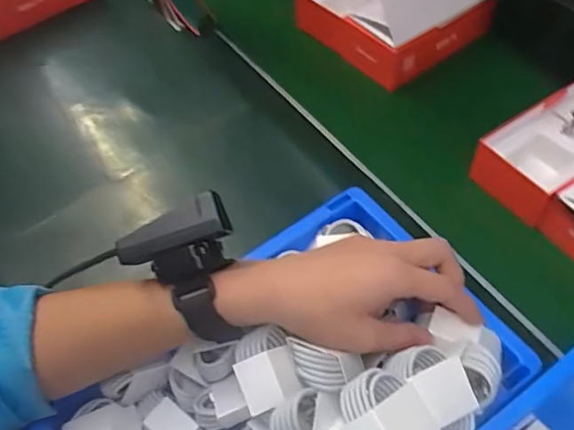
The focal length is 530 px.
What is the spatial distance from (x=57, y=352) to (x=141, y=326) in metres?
0.05

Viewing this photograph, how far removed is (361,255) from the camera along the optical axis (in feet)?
1.11

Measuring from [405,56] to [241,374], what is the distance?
42.7cm

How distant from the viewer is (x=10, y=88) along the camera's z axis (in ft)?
2.43

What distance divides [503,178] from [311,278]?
0.27 metres

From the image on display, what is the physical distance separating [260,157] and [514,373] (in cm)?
34.4

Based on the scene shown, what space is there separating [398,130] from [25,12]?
53.7 centimetres

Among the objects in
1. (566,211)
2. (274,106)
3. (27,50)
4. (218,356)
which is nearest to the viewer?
(218,356)

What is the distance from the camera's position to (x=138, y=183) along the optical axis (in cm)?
60.5

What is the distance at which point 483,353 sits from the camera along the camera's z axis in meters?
0.33

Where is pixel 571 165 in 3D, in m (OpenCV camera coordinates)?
(0.286, -0.050, 0.516)

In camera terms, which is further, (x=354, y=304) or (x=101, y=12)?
(x=101, y=12)

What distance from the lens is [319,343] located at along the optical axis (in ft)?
1.12

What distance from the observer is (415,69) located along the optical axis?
0.64 metres

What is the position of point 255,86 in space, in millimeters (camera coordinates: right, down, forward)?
(-37, -156, 663)

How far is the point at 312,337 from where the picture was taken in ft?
1.12

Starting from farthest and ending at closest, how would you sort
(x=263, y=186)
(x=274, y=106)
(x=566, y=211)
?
(x=274, y=106)
(x=263, y=186)
(x=566, y=211)

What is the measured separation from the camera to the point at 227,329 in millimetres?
353

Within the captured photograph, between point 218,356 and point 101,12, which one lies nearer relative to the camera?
point 218,356

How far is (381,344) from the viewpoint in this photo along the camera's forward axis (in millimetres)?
341

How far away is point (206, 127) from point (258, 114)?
0.206ft

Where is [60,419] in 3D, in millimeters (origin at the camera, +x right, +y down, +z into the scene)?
(-155, 142, 369)

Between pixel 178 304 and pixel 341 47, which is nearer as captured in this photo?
pixel 178 304
